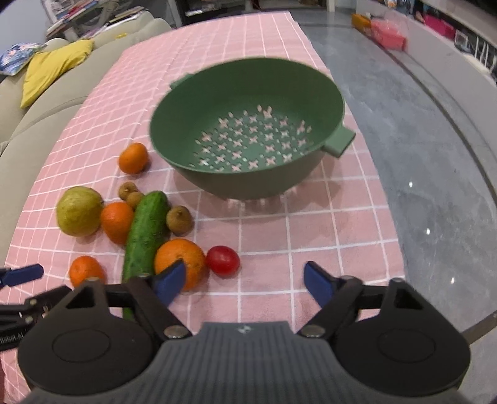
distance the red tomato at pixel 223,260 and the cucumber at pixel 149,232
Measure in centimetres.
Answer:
7.7 cm
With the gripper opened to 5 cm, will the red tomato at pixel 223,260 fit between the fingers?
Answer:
yes
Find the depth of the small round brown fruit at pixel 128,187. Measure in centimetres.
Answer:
25.7 cm
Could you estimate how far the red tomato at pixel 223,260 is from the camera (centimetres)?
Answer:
19.2 cm
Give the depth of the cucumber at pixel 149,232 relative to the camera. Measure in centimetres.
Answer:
20.7 cm
